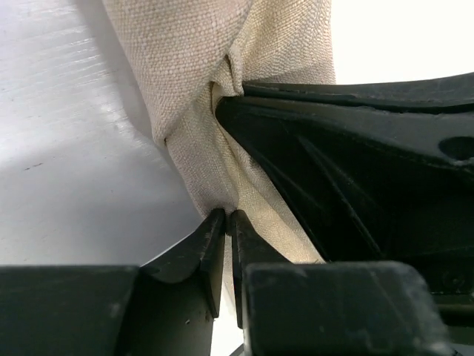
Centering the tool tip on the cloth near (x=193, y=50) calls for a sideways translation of 0.7 centimeters to the left.
